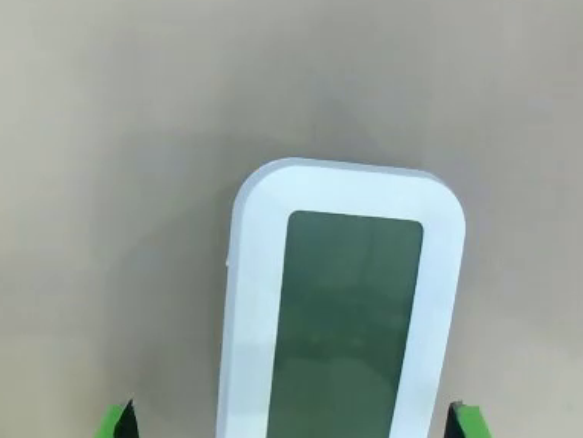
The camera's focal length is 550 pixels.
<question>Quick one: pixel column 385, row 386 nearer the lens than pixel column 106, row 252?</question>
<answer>yes</answer>
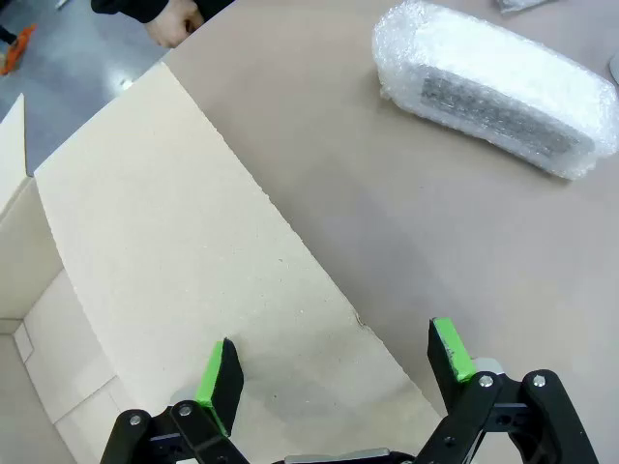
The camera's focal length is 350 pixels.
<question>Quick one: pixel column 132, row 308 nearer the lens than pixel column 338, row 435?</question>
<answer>no</answer>
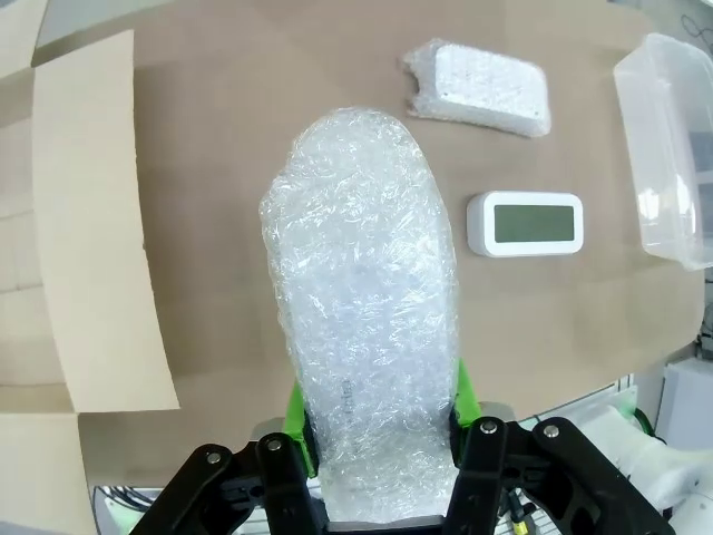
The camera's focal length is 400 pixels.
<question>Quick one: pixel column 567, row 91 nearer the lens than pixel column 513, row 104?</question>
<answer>no</answer>
